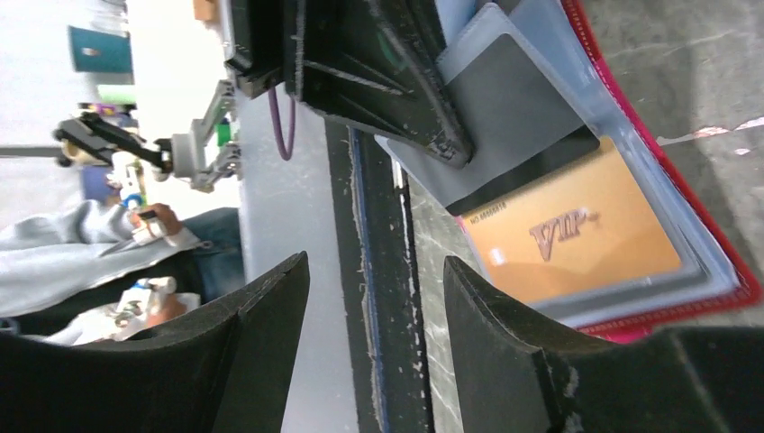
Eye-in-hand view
the dark card at <532, 176> less than 6 cm from the end effector fingertips
Answer in JSON. Answer: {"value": false}
Is the target, the tan card at <577, 244>, left or right of where the fingers are? Answer in JSON. Answer: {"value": "right"}
How far does the hand have to reach forward to get level with the tan card at <577, 244>, in centimetres? Answer in JSON. Answer: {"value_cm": 1.4}
